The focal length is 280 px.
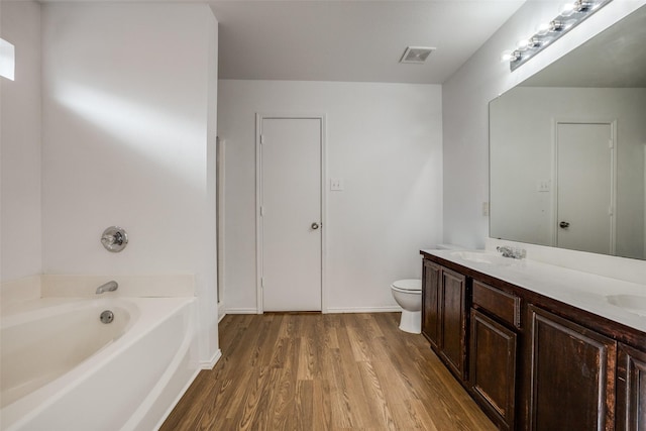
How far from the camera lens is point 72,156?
1.85 m

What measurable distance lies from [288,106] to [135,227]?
6.00 ft

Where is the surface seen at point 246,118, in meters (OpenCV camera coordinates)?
(-0.78, -1.00, 2.90)

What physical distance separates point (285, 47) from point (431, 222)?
218 centimetres

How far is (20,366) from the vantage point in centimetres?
143

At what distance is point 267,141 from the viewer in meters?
2.91

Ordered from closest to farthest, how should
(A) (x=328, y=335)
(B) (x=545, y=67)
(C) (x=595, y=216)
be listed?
(C) (x=595, y=216)
(B) (x=545, y=67)
(A) (x=328, y=335)

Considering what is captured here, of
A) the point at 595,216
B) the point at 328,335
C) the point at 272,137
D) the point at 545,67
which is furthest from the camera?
the point at 272,137

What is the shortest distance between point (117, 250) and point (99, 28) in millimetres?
1469

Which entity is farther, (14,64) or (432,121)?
(432,121)

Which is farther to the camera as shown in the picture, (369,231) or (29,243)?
(369,231)

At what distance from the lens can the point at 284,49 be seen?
92.9 inches

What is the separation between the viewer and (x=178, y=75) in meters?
1.86

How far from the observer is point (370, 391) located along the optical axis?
5.45 feet

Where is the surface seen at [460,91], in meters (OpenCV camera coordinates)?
(1.28, -1.16, 2.62)

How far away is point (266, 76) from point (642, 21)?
2.56 m

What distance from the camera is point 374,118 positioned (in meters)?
2.97

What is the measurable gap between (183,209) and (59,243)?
2.79 ft

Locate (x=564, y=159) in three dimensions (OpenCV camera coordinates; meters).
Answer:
(1.32, -0.30, 1.54)

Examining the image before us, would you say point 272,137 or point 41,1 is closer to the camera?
point 41,1

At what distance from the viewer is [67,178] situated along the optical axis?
1.85 m

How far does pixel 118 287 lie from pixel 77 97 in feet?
4.20

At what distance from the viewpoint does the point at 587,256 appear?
1406mm
